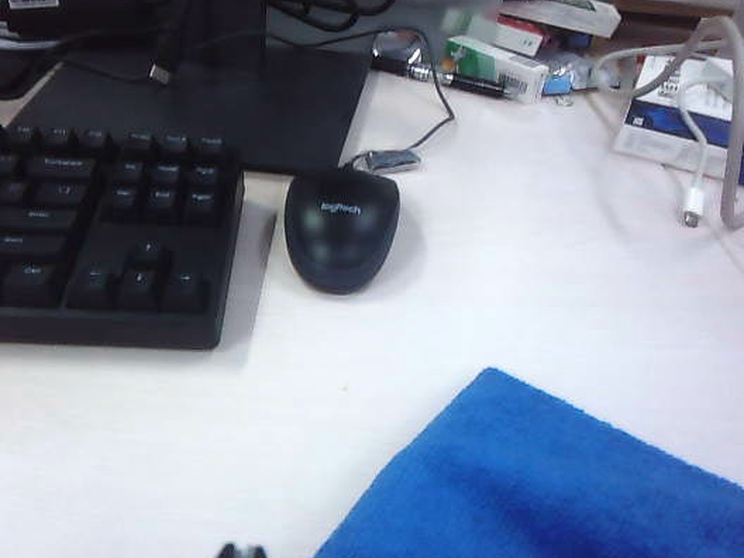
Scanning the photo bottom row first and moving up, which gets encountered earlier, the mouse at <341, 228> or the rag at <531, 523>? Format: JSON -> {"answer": "the rag"}
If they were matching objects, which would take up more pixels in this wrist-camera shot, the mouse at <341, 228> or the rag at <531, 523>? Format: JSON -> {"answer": "the rag"}
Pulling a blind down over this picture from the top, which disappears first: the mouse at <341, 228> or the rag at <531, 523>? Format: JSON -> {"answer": "the mouse"}
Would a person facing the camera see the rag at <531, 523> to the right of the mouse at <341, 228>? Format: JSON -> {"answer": "no"}
